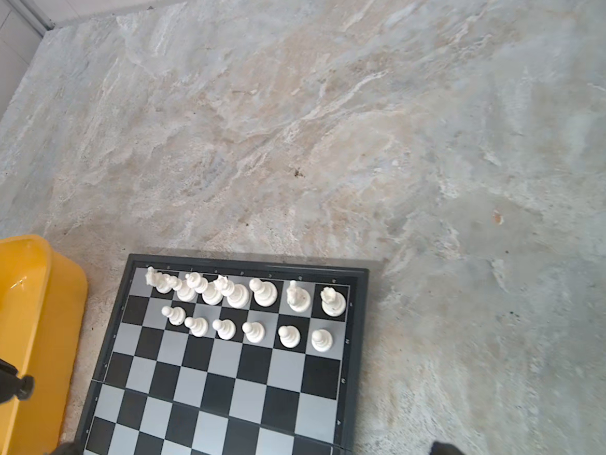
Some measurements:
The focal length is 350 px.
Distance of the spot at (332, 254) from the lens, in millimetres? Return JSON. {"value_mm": 323}
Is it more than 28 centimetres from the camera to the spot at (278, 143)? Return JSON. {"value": true}
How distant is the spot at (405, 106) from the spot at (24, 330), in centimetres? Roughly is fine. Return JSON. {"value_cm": 49}
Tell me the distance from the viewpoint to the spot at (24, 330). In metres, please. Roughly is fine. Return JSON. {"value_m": 0.38}
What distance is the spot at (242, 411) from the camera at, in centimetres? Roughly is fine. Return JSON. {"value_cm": 26}
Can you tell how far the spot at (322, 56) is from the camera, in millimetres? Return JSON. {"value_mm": 426}
